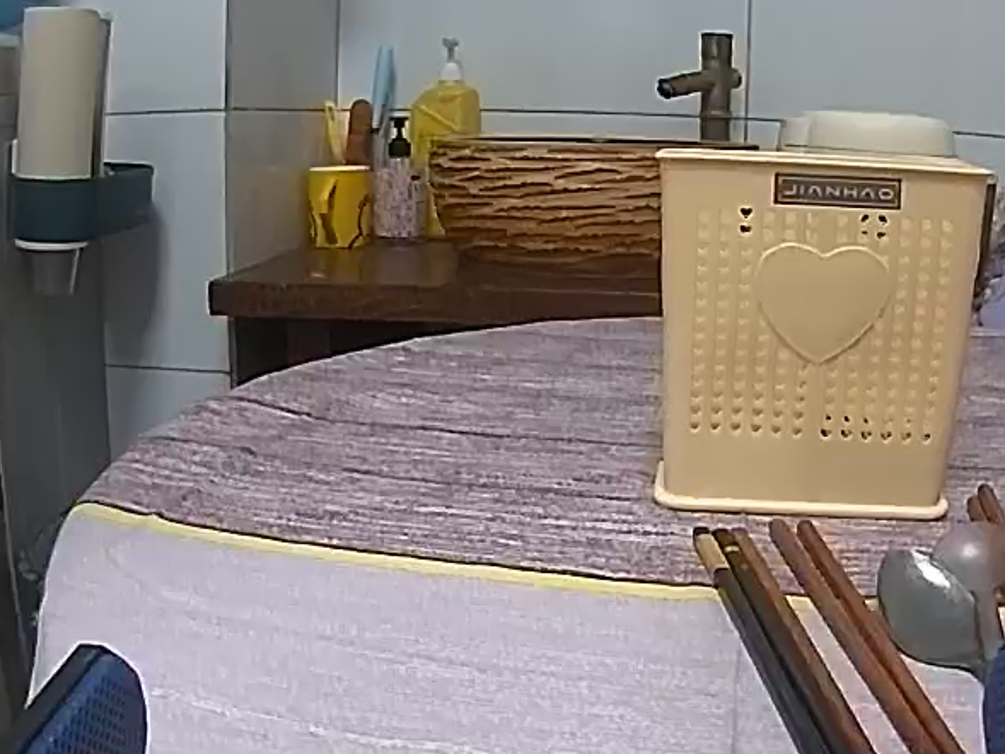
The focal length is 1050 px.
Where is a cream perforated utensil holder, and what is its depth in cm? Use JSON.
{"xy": [806, 331], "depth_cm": 43.0}
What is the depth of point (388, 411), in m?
0.588
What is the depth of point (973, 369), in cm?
71.4
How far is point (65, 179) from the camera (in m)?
0.908
